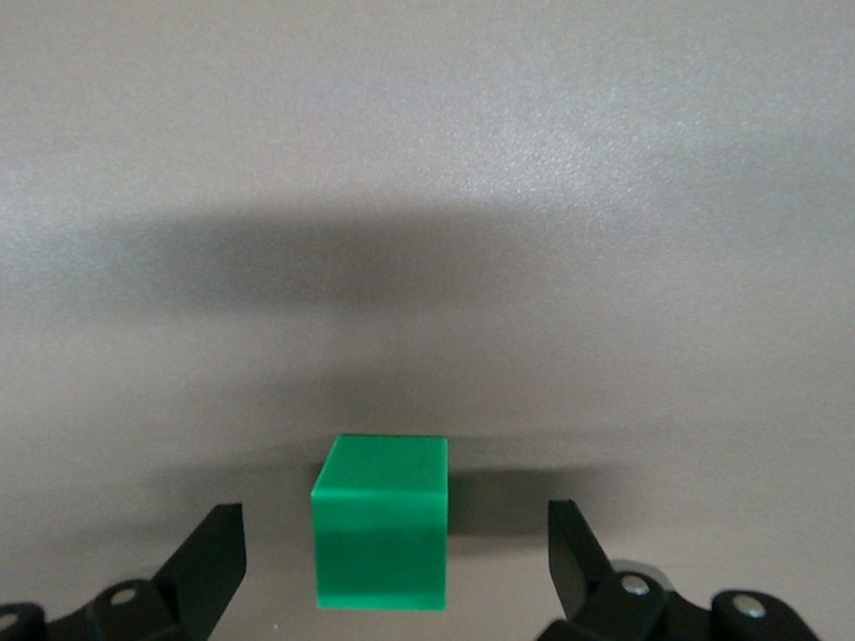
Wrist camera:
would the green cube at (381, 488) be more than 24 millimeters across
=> yes
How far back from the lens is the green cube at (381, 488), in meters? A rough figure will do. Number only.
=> 0.13
